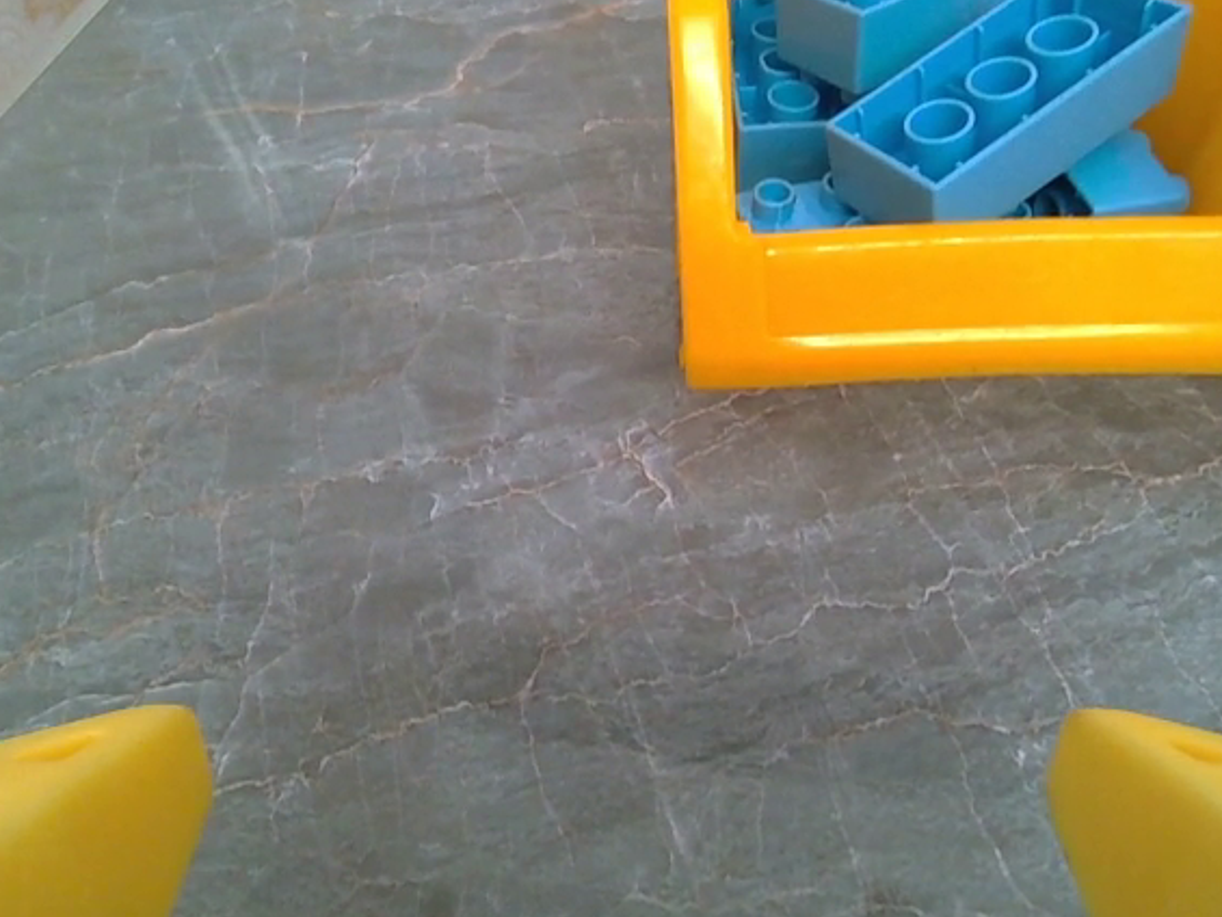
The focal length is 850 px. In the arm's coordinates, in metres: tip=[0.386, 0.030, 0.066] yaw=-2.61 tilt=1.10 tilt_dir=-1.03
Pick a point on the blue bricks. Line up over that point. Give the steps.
Blue bricks: pixel (1006, 87)
Where the gripper would land: (638, 853)
Offset right in the image ≈ 0.080 m
Offset up in the image ≈ 0.136 m
Image right, in the arm's axes = (cos(yaw), sin(yaw)) = (cos(-2.61), sin(-2.61)) = (-0.862, -0.507)
Image up, in the arm's axes = (-sin(yaw), cos(yaw)) = (0.507, -0.862)
Move = offset right · image right + offset up · image up = 0.080 · (-0.862, -0.507) + 0.136 · (0.507, -0.862) = (0.000, -0.158) m
Goal = tip + move = (0.386, 0.030) + (0.000, -0.158) = (0.386, -0.128) m
Length of the move = √(0.000² + (-0.158)²) = 0.158 m
Lined up before moving (within 0.02 m)? 0.158 ≥ 0.02, so no
